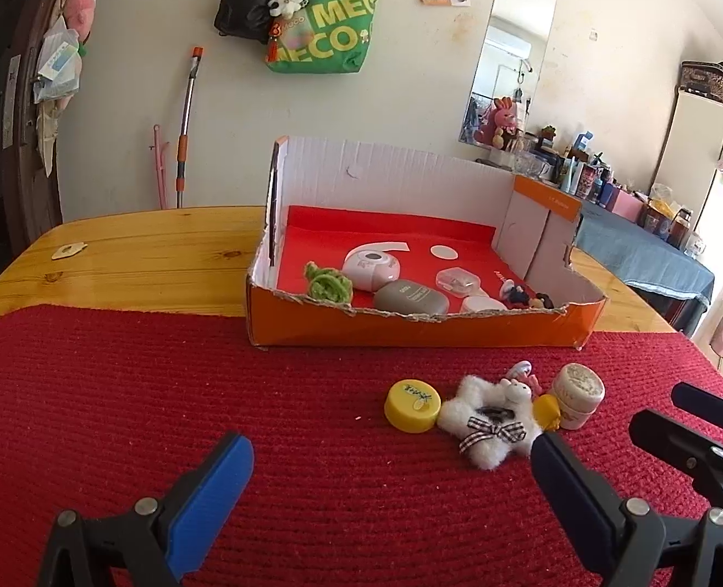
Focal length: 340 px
Between the point at 584,217 and the pink round case at 371,270, the one that lies farther from the camera is the point at 584,217.
As the crow flies, the white jar at 578,403 to the orange cardboard box at 418,333 is 0.11m.
The red mat at 116,397 and the point at 243,411 are 0.08m apart.
Relative to the camera, the wooden table at 143,253 sits at a depth of 0.32m.
Of the two, the yellow cap at 413,405 and the point at 566,264, the one nearest the camera is the yellow cap at 413,405.
Along the camera's viewing axis, the grey case at 410,300 is 0.23m out.
Measured from the camera, the closer of the white fluffy star toy at 487,425 and the orange cardboard box at 418,333 is the white fluffy star toy.
